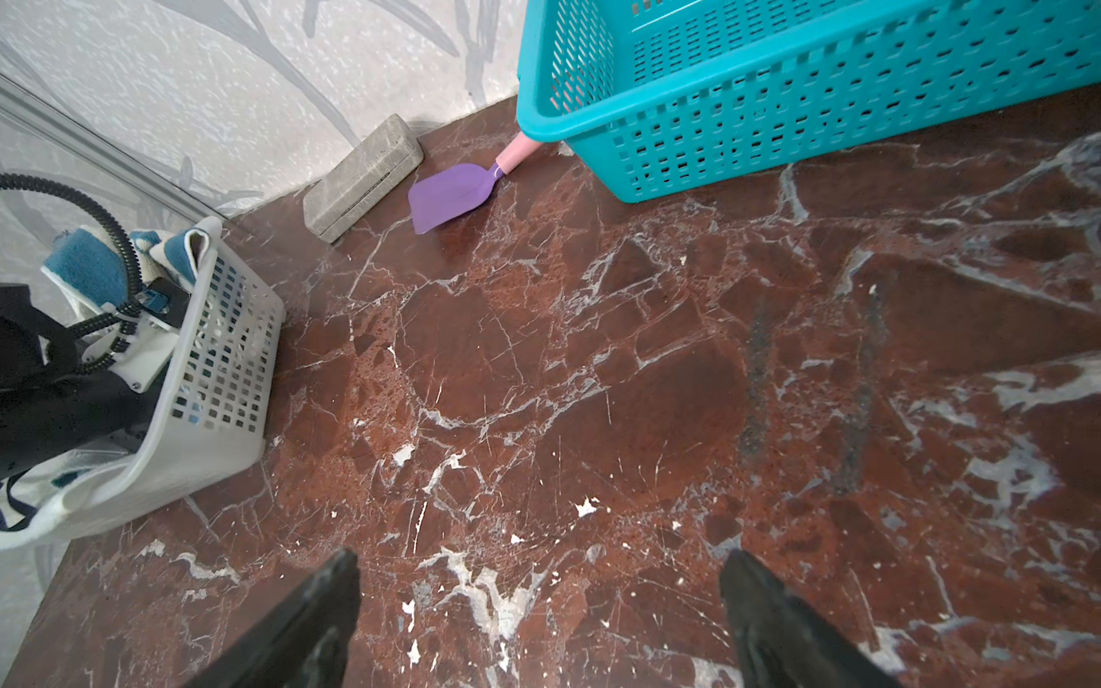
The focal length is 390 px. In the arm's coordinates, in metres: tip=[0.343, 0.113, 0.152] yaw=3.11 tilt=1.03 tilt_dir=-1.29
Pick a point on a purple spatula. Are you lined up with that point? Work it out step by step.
Purple spatula: pixel (453, 192)
Where the gripper would land if it went straight down: (652, 565)
Error right in the picture ≈ -0.146 m
Error up in the picture ≈ 0.307 m
Picture right, in the arm's axes = (cos(yaw), sin(yaw)) = (cos(3.11), sin(3.11)) = (-1.000, 0.032)
Picture up, in the arm's axes = (-sin(yaw), cos(yaw)) = (-0.032, -1.000)
Move = error right · picture right + error up · picture up = -0.146 · (-1.000, 0.032) + 0.307 · (-0.032, -1.000) = (0.136, -0.312) m
Target = tip + move = (0.343, 0.113) + (0.136, -0.312) = (0.479, -0.199) m
Length of the move = √(0.136² + (-0.312)²) = 0.340 m
Lined up (within 0.02 m)? 0.340 ≥ 0.02, so no
